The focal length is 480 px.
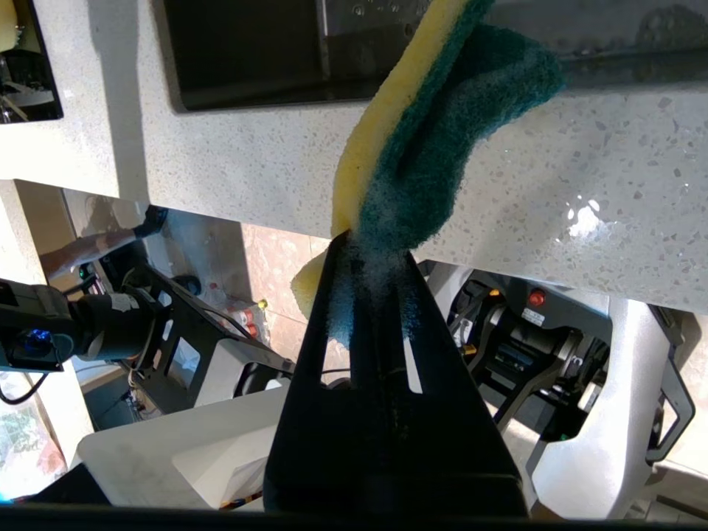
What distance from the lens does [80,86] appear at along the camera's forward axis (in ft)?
1.82

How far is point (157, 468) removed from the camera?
0.31 metres

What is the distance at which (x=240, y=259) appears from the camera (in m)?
1.98

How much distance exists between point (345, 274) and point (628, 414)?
984 mm

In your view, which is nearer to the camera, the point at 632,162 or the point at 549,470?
the point at 632,162

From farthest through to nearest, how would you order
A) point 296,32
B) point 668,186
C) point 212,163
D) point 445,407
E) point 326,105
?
point 296,32, point 212,163, point 326,105, point 668,186, point 445,407

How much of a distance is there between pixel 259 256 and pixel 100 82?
1.38m

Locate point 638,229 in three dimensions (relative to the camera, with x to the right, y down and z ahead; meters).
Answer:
(0.134, -0.017, 0.232)

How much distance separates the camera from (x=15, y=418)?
4.458 feet

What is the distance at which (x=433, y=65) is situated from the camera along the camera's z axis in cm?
10.4

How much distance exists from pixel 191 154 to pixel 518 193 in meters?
0.32

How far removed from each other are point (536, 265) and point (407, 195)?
18.7 cm

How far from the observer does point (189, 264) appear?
2.25 m

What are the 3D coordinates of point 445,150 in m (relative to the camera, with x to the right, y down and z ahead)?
(0.020, -0.026, 0.108)

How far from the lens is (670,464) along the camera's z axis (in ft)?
3.53

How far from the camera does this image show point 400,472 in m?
0.08

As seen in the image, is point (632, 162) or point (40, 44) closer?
point (632, 162)

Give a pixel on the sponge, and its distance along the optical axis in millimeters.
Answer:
(431, 139), 108 millimeters
